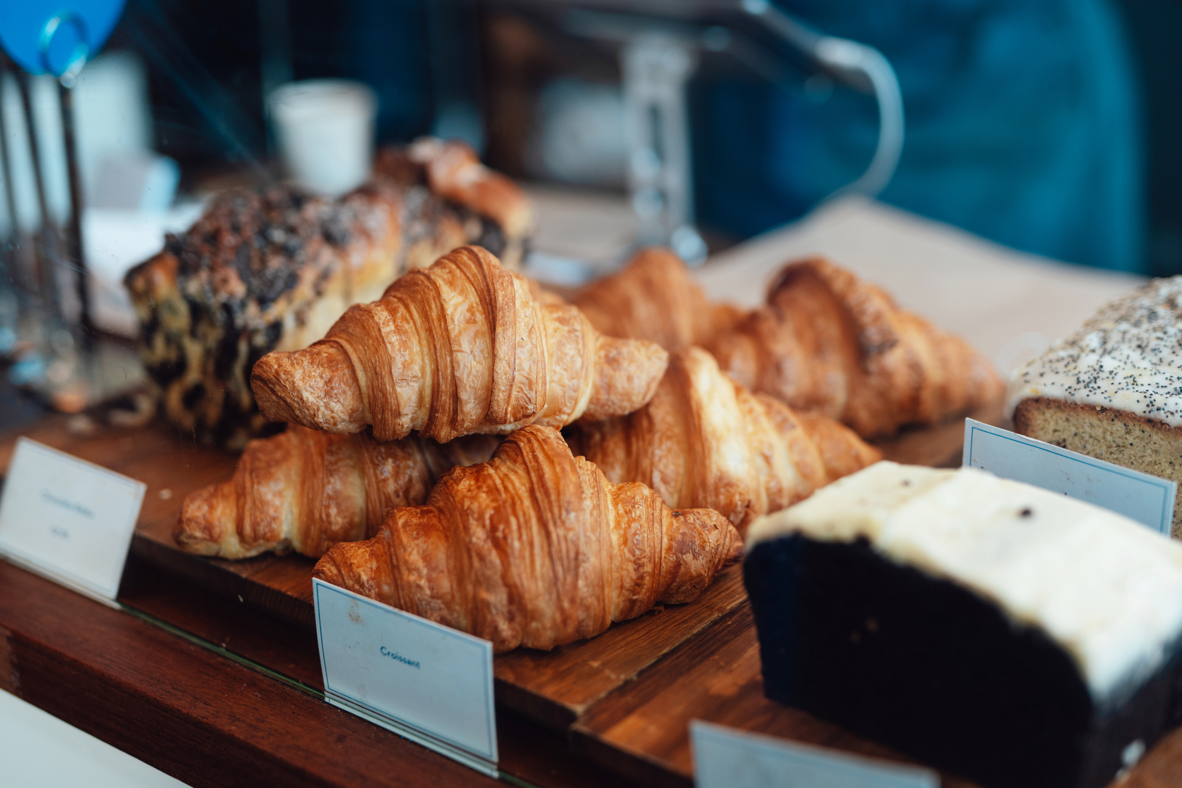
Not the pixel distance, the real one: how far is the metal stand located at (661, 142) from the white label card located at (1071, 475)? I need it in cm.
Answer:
57.5 cm.
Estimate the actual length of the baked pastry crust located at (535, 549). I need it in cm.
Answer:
13.7 cm.
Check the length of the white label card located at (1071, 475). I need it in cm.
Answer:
7.3 cm.
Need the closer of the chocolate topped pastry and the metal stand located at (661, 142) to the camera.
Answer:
The chocolate topped pastry.
